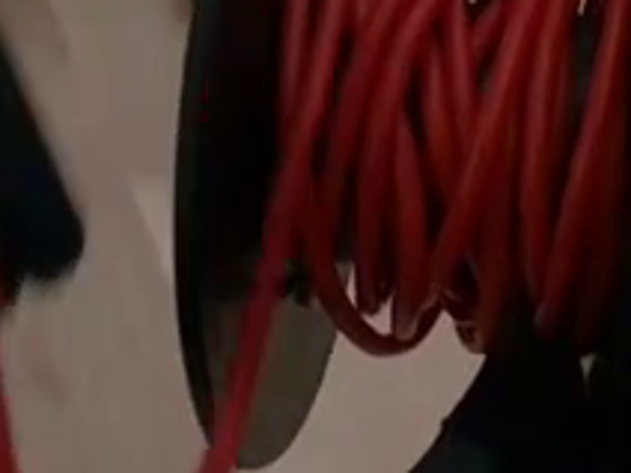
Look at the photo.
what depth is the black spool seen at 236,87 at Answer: 9.9 cm
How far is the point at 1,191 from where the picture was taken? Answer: 8.7 cm
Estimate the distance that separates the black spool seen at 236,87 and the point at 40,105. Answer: 31.2 cm
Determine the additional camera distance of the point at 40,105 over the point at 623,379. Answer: 31.2 cm
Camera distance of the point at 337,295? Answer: 11.0 cm
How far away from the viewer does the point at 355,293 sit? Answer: 11.2 cm
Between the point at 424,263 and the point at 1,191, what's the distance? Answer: 4.1 cm
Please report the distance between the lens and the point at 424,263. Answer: 10.2 cm
